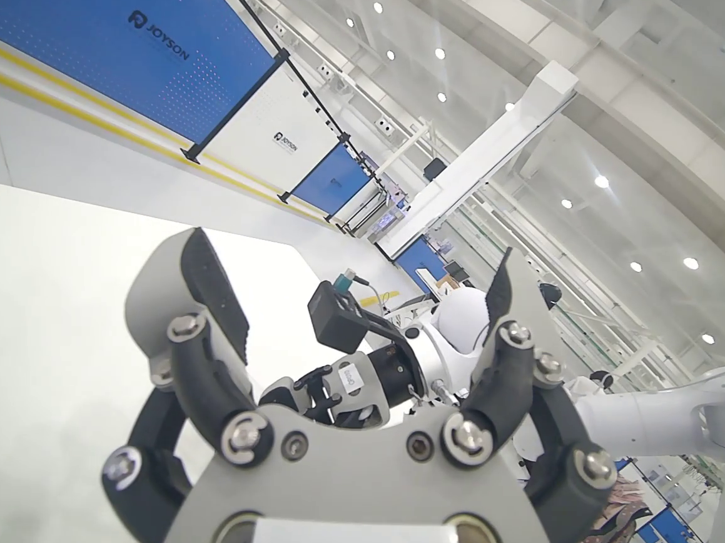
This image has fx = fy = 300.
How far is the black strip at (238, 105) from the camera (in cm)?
247.7
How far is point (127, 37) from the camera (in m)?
1.617
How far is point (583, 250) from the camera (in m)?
5.497
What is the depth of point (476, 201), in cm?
619.7
